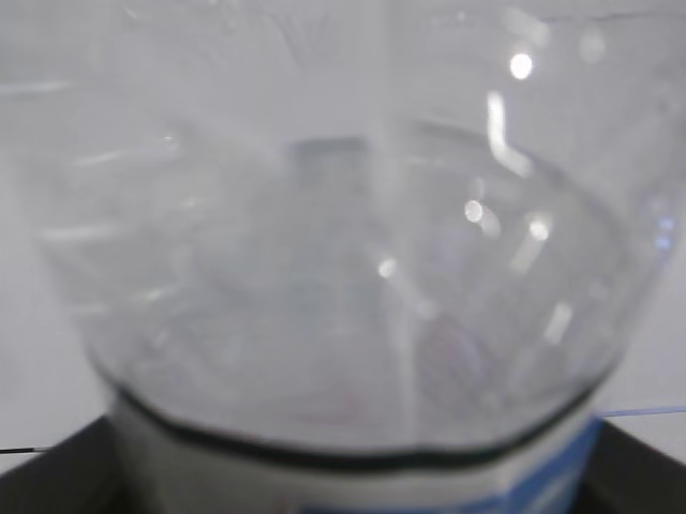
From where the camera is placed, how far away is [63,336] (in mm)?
464

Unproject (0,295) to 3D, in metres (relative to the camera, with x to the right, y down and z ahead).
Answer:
(-0.309, 0.052, 0.475)

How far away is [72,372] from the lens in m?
0.454

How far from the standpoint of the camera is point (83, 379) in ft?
1.482

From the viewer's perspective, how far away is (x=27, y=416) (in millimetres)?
442

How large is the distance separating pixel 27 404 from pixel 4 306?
3.54 inches

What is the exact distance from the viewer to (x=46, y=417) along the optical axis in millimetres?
442

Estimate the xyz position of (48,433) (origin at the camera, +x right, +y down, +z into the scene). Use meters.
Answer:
(-0.244, 0.161, 0.436)

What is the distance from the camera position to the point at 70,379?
0.452 meters

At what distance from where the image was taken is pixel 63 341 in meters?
0.462

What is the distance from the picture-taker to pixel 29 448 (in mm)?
430
